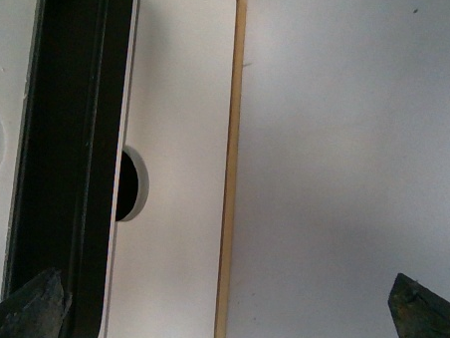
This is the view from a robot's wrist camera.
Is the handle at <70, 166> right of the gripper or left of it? left
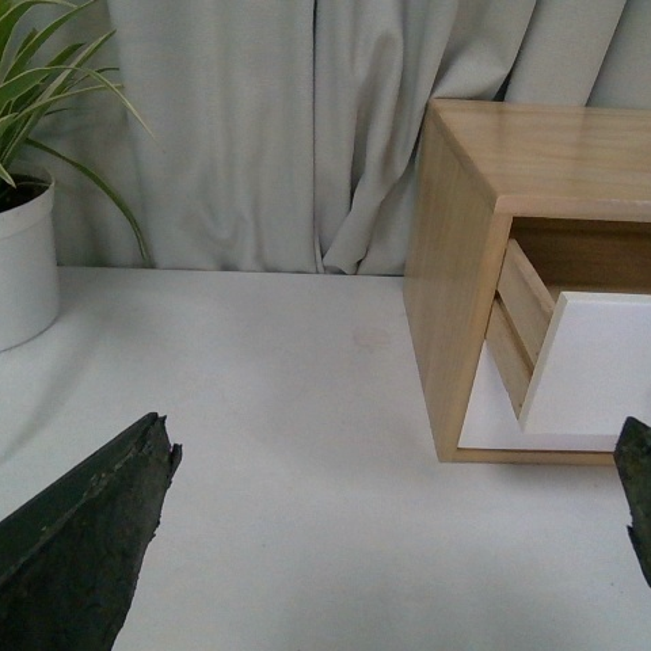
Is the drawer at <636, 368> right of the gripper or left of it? right
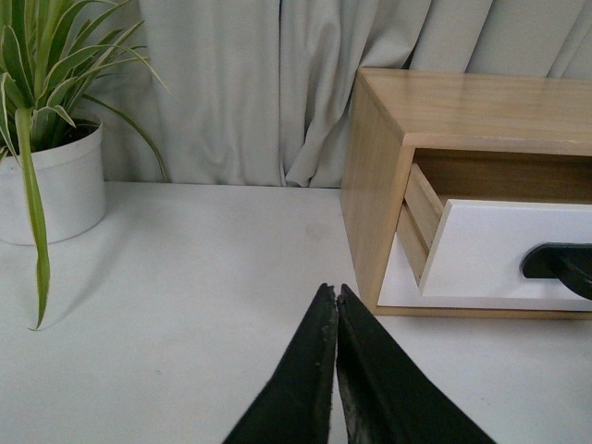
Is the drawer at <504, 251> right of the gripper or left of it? right
